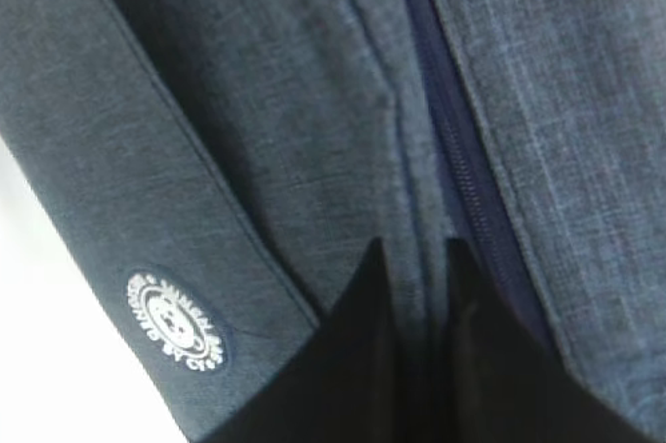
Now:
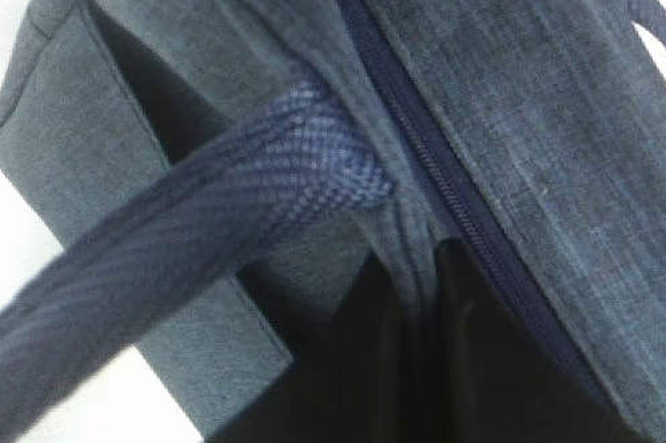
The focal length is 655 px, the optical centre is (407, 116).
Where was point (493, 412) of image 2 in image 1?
on the gripper
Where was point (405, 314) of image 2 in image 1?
on the gripper
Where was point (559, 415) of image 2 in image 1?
on the gripper
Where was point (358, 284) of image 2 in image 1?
on the gripper
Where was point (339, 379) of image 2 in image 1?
on the gripper
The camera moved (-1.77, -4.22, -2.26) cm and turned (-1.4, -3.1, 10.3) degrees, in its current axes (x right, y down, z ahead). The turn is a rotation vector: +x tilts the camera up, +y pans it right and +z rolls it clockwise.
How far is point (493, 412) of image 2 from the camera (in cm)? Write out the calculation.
In image 1: it moves with the camera, so can't triangulate
Depth ≈ 6.9 cm
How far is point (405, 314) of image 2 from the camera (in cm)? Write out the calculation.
In image 1: it moves with the camera, so can't triangulate
Depth ≈ 9.3 cm
